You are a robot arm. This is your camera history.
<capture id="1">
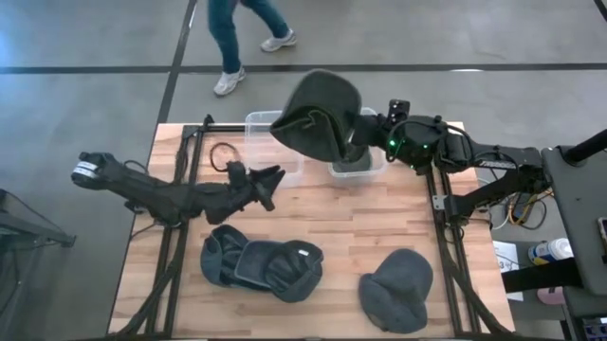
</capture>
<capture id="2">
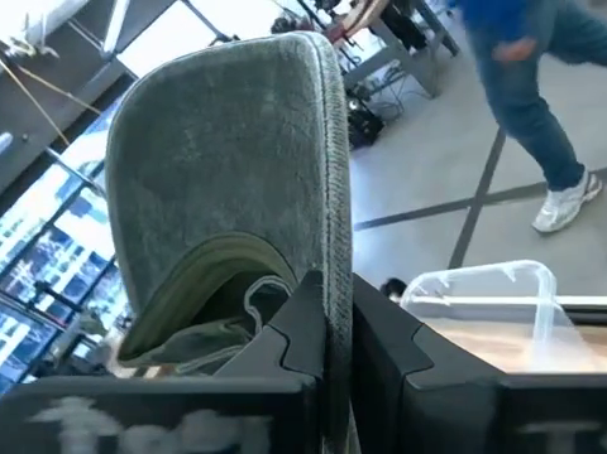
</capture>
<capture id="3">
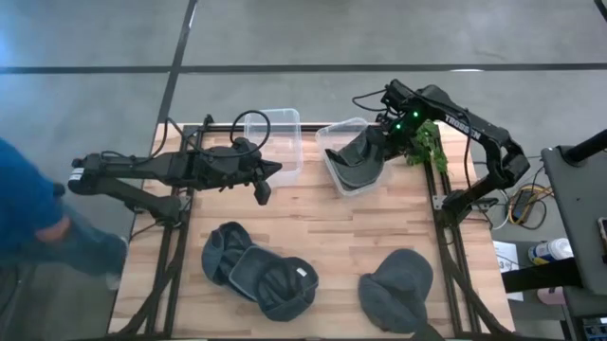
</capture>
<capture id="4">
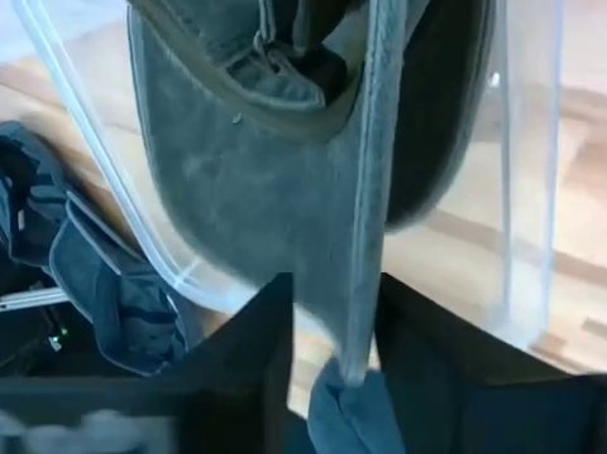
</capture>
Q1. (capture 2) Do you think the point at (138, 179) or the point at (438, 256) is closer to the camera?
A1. point at (138, 179)

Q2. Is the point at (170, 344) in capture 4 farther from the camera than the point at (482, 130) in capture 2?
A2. No.

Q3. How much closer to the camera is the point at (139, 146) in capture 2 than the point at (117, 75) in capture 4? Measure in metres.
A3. 0.20

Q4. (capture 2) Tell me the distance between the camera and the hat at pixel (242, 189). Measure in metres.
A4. 0.17

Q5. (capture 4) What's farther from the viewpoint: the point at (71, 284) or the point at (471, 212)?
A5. point at (71, 284)

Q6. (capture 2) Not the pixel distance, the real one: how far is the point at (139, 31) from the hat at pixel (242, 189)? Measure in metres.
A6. 4.65

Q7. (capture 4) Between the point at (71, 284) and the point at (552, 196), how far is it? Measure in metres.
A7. 0.54

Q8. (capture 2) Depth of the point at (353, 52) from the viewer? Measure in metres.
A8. 3.50

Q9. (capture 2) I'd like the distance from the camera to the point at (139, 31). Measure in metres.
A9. 4.07

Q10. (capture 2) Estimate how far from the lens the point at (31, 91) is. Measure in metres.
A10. 3.75

